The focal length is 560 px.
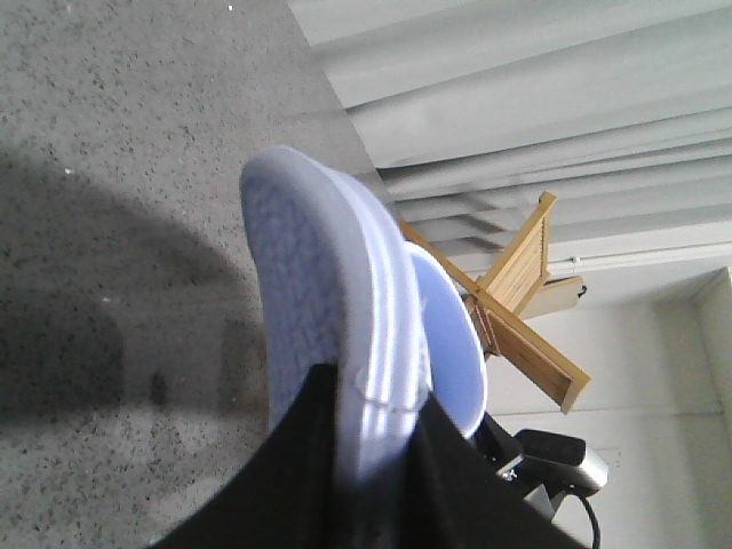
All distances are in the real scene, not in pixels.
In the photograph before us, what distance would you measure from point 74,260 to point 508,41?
1.800 feet

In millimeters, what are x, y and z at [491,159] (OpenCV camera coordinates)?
(206, -153, 935)

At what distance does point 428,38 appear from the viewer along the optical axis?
25.64 inches

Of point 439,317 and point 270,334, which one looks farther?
point 439,317

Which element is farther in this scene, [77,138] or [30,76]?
[77,138]

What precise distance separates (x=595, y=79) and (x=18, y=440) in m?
0.748

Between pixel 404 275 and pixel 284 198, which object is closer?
pixel 404 275

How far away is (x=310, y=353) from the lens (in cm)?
13.9

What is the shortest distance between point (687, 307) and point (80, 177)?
5.933 feet

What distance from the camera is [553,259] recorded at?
1340mm

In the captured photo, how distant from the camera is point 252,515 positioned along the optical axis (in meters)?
0.066

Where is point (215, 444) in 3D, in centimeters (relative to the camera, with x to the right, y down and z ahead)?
(-9.2, 11.8, 34.7)

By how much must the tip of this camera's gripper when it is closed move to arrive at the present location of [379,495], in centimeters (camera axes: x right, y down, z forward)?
(0.2, 0.4, -3.1)

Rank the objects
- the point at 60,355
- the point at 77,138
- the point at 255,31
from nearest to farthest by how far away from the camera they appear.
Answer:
the point at 60,355 < the point at 77,138 < the point at 255,31

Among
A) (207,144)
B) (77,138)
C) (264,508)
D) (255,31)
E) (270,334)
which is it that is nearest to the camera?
(264,508)

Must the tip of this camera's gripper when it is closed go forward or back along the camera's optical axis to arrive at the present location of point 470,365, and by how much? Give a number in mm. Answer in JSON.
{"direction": "forward", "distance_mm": 135}

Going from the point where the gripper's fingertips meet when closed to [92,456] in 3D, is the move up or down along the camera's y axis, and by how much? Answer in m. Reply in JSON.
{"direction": "down", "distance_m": 0.056}

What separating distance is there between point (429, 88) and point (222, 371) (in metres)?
0.527

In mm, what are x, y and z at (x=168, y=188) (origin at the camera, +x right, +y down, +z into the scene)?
(-115, -37, 328)

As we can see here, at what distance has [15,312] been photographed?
0.718ft

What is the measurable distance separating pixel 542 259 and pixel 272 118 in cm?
84.6

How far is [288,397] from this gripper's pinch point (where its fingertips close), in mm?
44

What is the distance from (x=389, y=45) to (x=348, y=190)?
579 mm

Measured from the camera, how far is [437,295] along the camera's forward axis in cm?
24.4

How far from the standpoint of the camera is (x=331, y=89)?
0.693m

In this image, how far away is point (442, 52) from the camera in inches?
25.88

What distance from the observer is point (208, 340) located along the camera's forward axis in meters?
0.353
